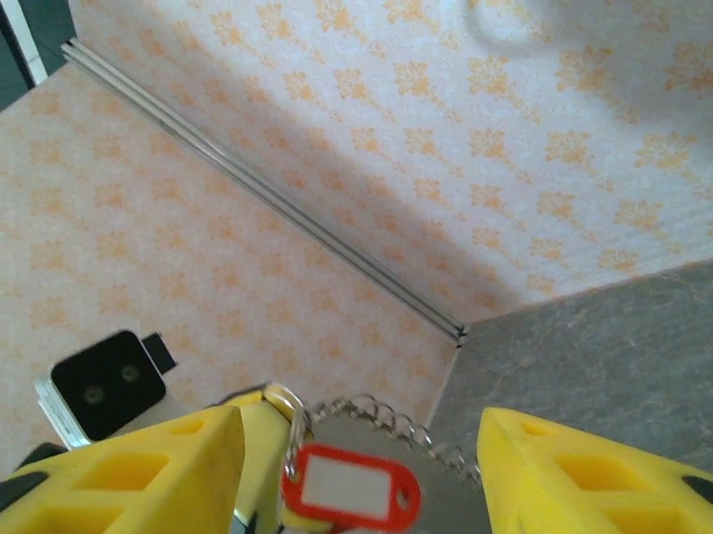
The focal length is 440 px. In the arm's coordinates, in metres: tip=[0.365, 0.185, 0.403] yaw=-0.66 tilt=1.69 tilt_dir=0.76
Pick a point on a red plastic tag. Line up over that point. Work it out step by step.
Red plastic tag: pixel (345, 488)
Going straight down, the gripper lands: below the picture
Error right in the picture ≈ -0.045 m
Error up in the picture ≈ 0.040 m
Picture right, in the arm's axes = (cos(yaw), sin(yaw)) = (cos(-0.66), sin(-0.66)) = (0.790, -0.613)
Picture up, in the arm's axes = (-sin(yaw), cos(yaw)) = (0.613, 0.790)
Move = error right · picture right + error up · picture up = -0.045 · (0.790, -0.613) + 0.040 · (0.613, 0.790) = (-0.011, 0.059) m
Goal = tip + move = (0.365, 0.185) + (-0.011, 0.059) = (0.354, 0.244) m
Length of the move = √((-0.011)² + 0.059²) = 0.060 m
Lined up to begin with (within 0.02 m)? 0.060 ≥ 0.02, so no
